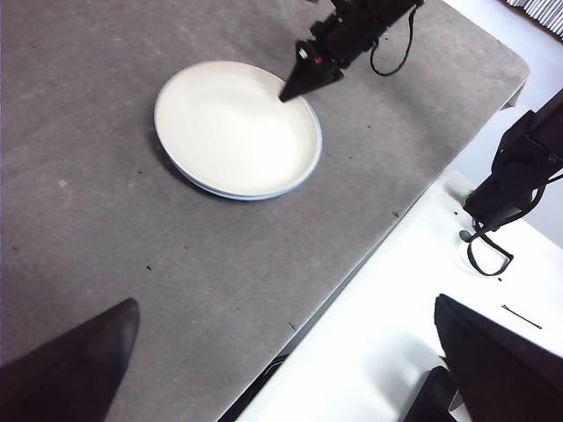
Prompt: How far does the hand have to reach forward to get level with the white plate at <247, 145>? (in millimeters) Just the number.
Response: 421

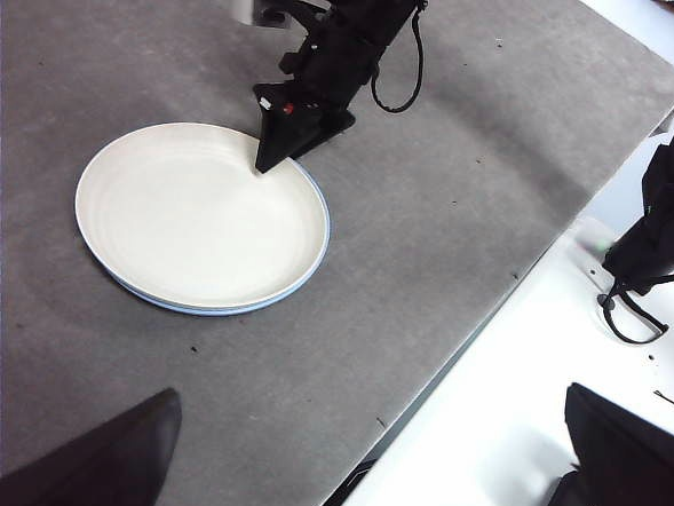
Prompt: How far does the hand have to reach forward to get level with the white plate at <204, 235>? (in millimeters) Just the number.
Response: 346

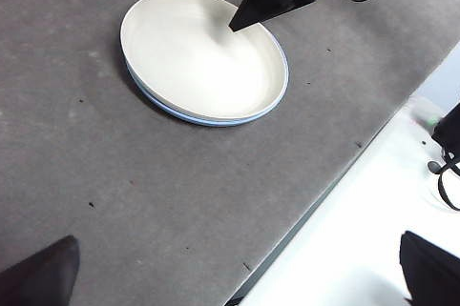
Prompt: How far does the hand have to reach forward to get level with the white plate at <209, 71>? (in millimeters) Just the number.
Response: 427

